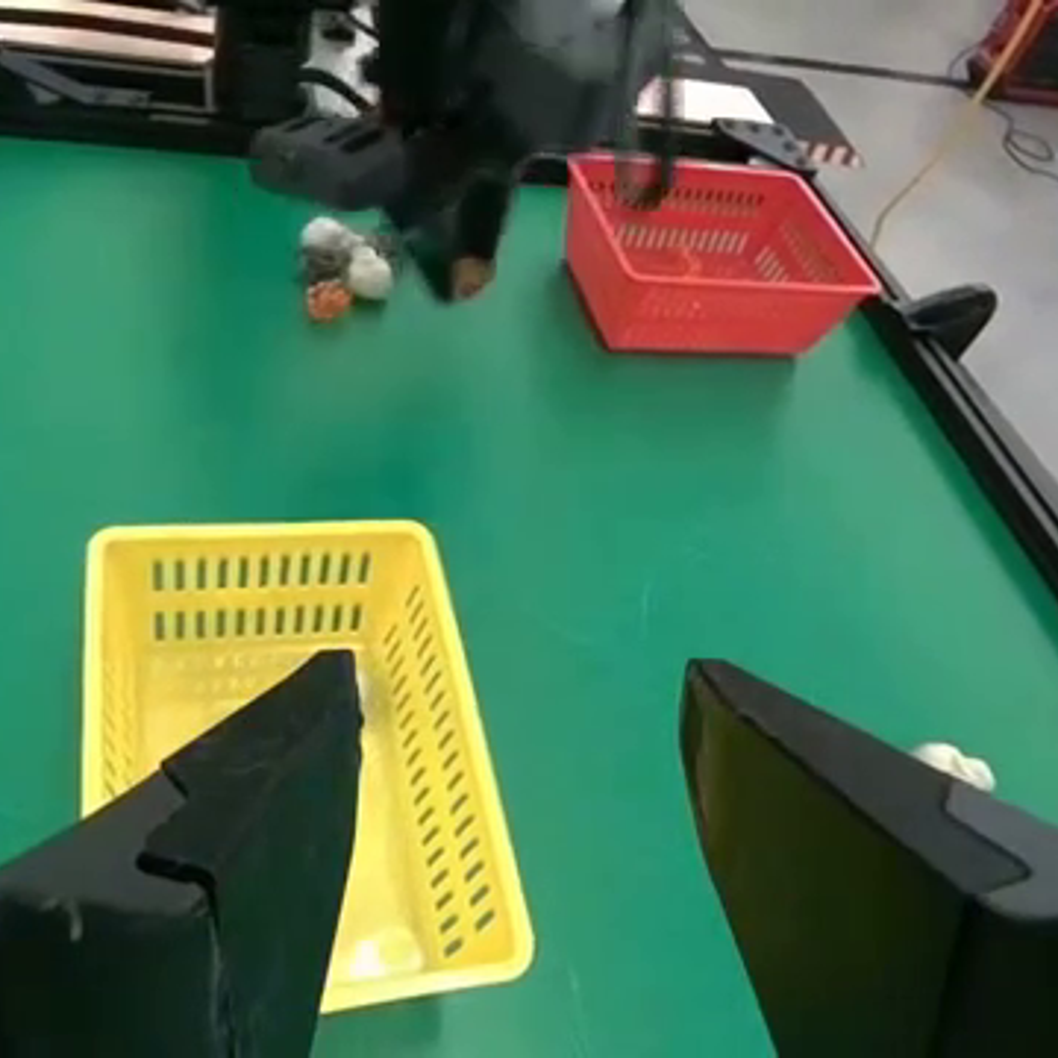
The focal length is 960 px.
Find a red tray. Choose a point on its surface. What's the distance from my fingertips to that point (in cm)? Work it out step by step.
Where the fingertips would meet: pixel (527, 697), depth ≈ 10.9 cm
Red tray: pixel (706, 248), depth ≈ 61.2 cm
Forward = object depth − fingertip depth = 61.2 − 10.9 = 50.3 cm
Right of the fingertips ≈ 16.4 cm
Down from the fingertips ≈ -20.2 cm
Straight-line distance = √(forward² + right² + down²) = √(50.3² + 16.4² + (-20.2)²) = 56.6 cm
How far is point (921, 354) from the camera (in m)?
0.563
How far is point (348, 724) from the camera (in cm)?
9.4
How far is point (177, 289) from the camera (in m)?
0.484
